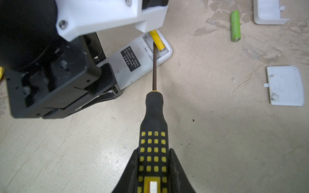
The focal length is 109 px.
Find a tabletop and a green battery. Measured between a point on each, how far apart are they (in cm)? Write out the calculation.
Tabletop: pixel (217, 133), depth ~ 14.2 cm
Green battery: pixel (235, 25), depth ~ 15.8 cm
Gap in the image plane ~ 14.7 cm
Depth gap = 15.8 - 14.2 = 1.6 cm
Total distance = sqrt(gap in the image plane**2 + depth gap**2) = sqrt(14.7**2 + 1.6**2) = 14.8 cm
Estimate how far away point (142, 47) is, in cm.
16.2
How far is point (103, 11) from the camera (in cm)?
7.0
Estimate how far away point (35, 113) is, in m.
0.080
